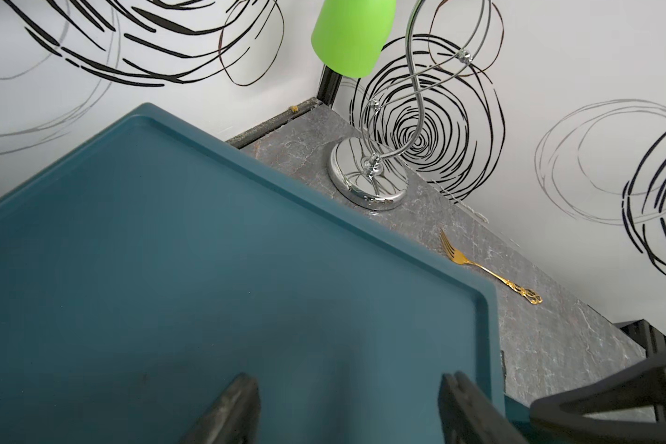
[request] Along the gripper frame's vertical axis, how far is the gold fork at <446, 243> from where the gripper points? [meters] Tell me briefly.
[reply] Move 0.19 m down.
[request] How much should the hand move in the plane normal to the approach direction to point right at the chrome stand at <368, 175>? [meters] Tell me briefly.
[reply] Go 0.03 m to the right and 0.10 m down.
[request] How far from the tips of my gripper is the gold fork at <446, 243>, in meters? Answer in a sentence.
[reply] The separation between the fingertips and the gold fork measures 0.44 m.
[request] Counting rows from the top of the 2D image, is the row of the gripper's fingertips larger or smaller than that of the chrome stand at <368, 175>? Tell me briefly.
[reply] The row number is larger for the gripper's fingertips.
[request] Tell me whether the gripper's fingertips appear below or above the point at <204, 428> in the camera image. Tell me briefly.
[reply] In the camera image, the gripper's fingertips are above the point at <204, 428>.
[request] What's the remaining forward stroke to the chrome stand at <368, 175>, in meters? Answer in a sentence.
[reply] Moving straight along its axis, the tool tip reaches the level of the chrome stand at <368, 175> after 0.42 m.
